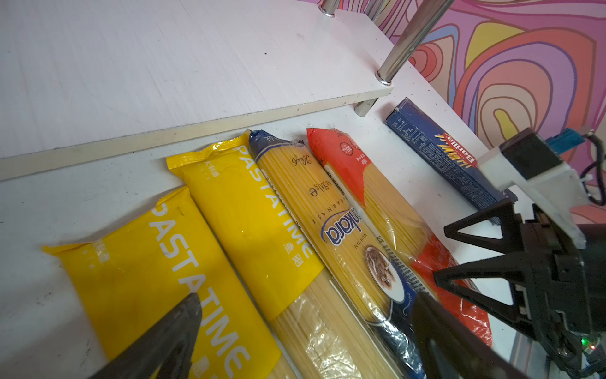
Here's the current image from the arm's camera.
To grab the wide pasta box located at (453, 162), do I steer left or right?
right
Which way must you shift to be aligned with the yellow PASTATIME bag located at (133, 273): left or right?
left
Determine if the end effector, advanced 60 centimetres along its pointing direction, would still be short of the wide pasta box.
No.
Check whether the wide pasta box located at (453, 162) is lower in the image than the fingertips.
No.
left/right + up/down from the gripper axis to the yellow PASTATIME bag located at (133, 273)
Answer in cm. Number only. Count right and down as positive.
[-11.3, 2.4]
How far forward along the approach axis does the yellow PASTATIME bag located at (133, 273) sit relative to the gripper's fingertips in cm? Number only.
4.2
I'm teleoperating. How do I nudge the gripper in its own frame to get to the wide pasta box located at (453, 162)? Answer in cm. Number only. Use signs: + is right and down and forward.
[26.2, 4.5, 28.3]
